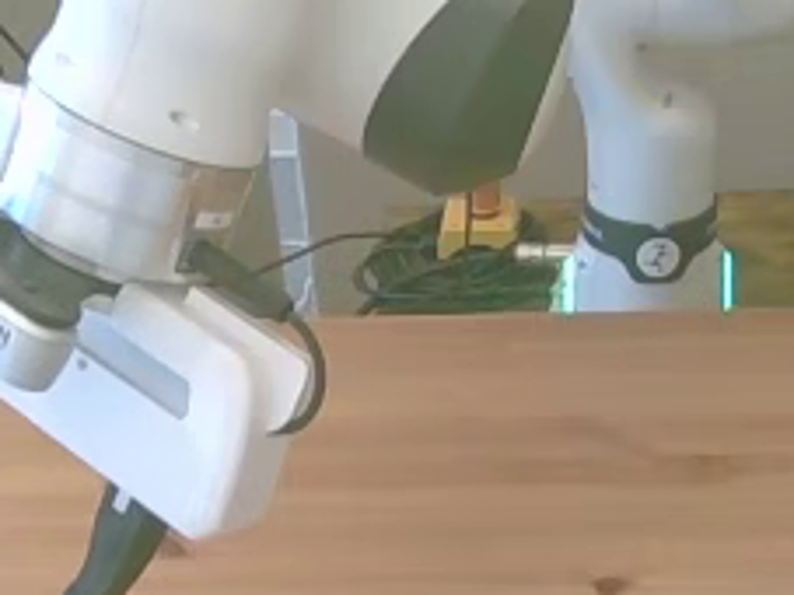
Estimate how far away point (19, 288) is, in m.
0.514
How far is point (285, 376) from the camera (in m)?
0.478
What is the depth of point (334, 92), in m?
0.524
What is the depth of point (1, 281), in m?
0.517
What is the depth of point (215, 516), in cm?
48.5
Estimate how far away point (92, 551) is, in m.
0.522
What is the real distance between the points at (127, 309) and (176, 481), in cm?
6.3
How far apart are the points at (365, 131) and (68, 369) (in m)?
0.146
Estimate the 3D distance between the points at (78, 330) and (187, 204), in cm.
6.9
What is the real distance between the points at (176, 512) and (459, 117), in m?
0.179
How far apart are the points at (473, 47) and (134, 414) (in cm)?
18.3
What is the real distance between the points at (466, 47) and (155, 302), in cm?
14.8
